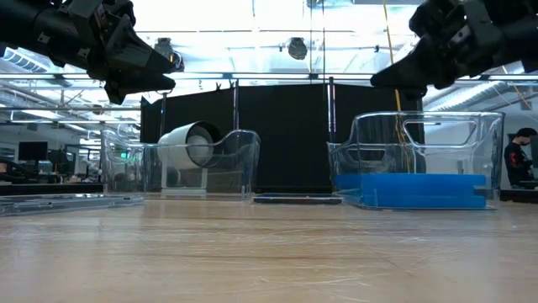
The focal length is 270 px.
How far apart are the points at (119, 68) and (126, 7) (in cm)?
7.9
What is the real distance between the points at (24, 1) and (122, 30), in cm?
11.2
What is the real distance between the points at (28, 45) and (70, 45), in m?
0.051
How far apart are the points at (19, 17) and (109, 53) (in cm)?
10.7
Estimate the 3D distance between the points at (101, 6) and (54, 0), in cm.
6.7
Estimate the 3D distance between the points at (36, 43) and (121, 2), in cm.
10.7
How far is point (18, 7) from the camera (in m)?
0.303
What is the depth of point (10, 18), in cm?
30.1
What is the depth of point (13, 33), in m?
0.308
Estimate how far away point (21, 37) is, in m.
0.310
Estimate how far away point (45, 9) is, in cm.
31.3
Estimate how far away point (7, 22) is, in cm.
30.2
